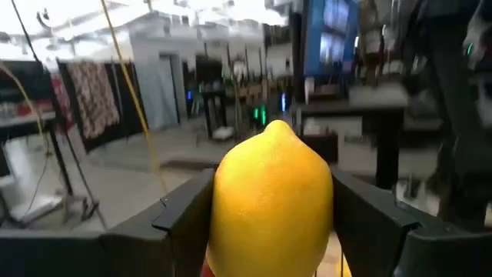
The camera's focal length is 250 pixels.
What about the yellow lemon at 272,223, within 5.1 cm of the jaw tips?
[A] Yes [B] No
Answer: [A] Yes
